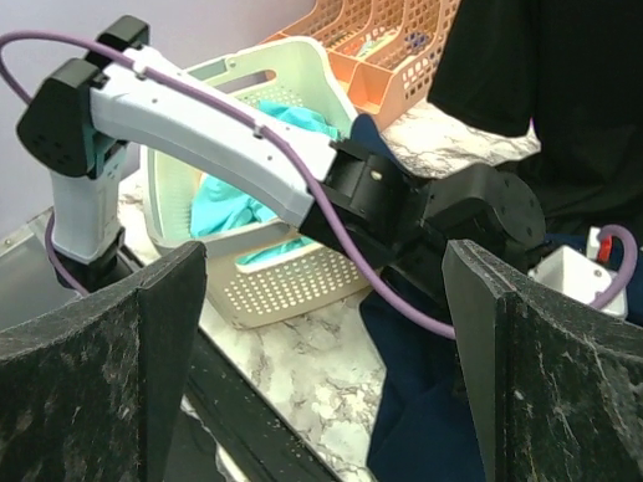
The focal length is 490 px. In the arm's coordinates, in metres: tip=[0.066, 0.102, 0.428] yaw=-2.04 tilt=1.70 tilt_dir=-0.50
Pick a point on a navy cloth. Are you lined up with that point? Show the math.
Navy cloth: pixel (424, 441)
Where the gripper would land, going straight down: below the image
Gap right in the image ≈ 0.014 m
Gap up in the image ≈ 0.071 m
Image right, in the arm's axes = (cos(yaw), sin(yaw)) = (cos(-2.04), sin(-2.04)) = (-0.452, -0.892)
Image up, in the arm's axes = (-sin(yaw), cos(yaw)) = (0.892, -0.452)
Move = gap right · image right + gap up · image up = 0.014 · (-0.452, -0.892) + 0.071 · (0.892, -0.452) = (0.057, -0.045) m
Target = tip + move = (0.066, 0.102) + (0.057, -0.045) = (0.123, 0.057) m
Distance to move = √(0.057² + (-0.045)²) = 0.073 m
Lined up (within 0.02 m)? 0.073 ≥ 0.02, so no
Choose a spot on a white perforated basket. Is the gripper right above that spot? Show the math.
White perforated basket: pixel (275, 290)
Where the gripper would land, going straight down: below the image
Gap right in the image ≈ -0.132 m
Gap up in the image ≈ 0.234 m
Image right, in the arm's axes = (cos(yaw), sin(yaw)) = (cos(-2.04), sin(-2.04)) = (-0.452, -0.892)
Image up, in the arm's axes = (-sin(yaw), cos(yaw)) = (0.892, -0.452)
Move = gap right · image right + gap up · image up = -0.132 · (-0.452, -0.892) + 0.234 · (0.892, -0.452) = (0.268, 0.012) m
Target = tip + move = (0.066, 0.102) + (0.268, 0.012) = (0.334, 0.114) m
Distance to move = √(0.268² + 0.012²) = 0.268 m
Lined up (within 0.02 m)? 0.268 ≥ 0.02, so no
